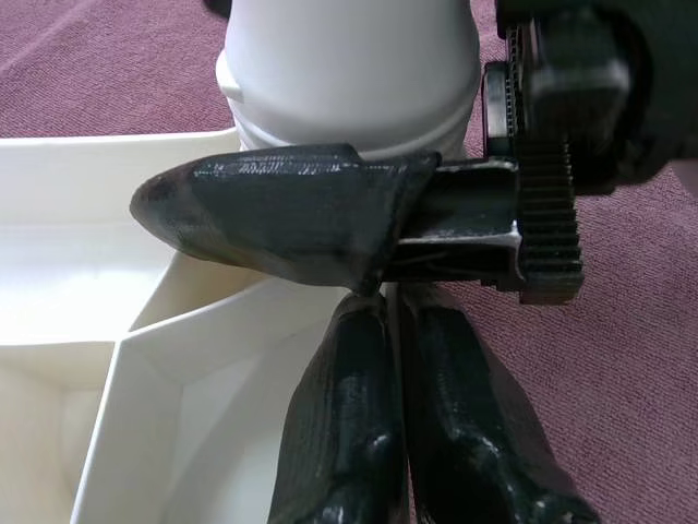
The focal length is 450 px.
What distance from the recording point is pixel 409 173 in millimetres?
61

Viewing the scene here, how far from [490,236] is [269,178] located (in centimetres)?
3.3

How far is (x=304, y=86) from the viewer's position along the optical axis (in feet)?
0.243

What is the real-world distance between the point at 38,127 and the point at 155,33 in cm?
8.3

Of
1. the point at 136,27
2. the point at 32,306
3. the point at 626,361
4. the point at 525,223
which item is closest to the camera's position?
the point at 525,223

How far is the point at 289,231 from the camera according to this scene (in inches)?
2.58

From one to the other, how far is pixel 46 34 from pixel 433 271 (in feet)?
0.992

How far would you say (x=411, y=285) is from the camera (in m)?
0.084

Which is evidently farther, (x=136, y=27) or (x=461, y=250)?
(x=136, y=27)

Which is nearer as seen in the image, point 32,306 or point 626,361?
point 626,361

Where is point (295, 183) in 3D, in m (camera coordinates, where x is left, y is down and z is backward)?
(0.008, -0.011, -0.065)

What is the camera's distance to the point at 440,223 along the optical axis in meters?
0.064

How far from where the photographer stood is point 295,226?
0.065 meters

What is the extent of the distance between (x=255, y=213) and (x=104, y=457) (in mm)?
74

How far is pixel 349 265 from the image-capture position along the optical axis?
65 mm

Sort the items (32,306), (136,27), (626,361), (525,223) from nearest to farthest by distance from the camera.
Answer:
(525,223) → (626,361) → (32,306) → (136,27)

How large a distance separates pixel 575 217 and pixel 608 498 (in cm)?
9.1

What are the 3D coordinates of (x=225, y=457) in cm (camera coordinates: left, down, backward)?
(3.7, 5.7, -12.8)

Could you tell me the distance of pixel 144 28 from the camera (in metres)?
0.253

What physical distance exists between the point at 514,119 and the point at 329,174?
3.5 centimetres

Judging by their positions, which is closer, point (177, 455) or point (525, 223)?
point (525, 223)

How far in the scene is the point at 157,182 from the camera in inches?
3.24

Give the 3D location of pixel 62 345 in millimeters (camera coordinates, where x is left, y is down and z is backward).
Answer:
(78, 23, -119)
